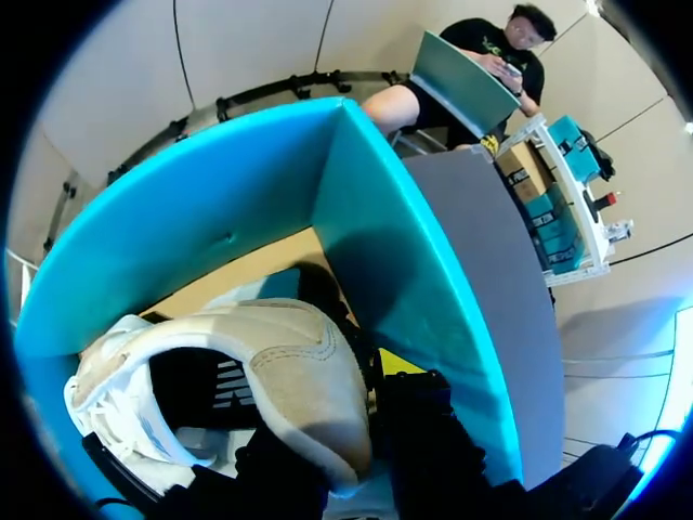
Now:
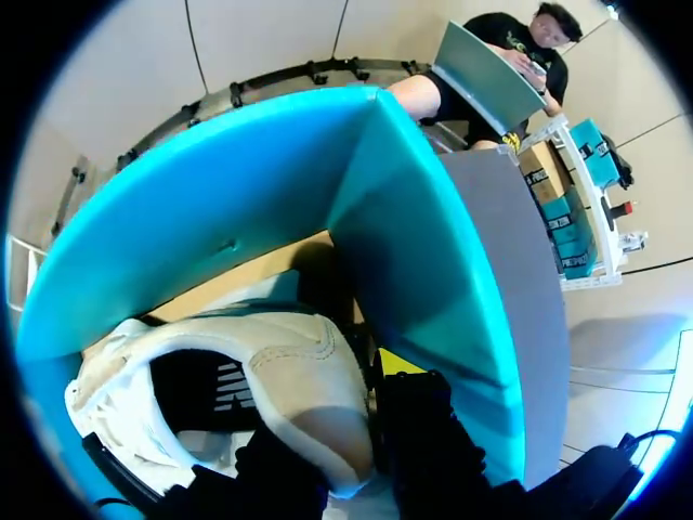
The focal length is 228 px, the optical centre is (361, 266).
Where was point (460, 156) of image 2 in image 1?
[429, 158]
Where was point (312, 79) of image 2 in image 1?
[295, 93]
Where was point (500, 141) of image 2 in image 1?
[477, 143]
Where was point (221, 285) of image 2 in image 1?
[218, 280]
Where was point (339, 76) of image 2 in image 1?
[321, 89]
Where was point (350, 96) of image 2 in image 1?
[319, 108]
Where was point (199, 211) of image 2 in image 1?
[207, 202]
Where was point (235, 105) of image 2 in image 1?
[221, 120]
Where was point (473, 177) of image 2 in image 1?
[446, 176]
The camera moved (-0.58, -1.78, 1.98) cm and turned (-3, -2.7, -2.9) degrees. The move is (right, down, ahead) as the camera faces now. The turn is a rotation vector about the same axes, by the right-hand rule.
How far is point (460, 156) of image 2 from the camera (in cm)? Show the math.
In image 1: (429, 158)
Lens distortion: too large to triangulate
Depth by eye: about 24.7 cm
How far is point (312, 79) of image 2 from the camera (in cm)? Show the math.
In image 1: (295, 93)
Lens distortion: too large to triangulate
Depth by eye: about 109.0 cm
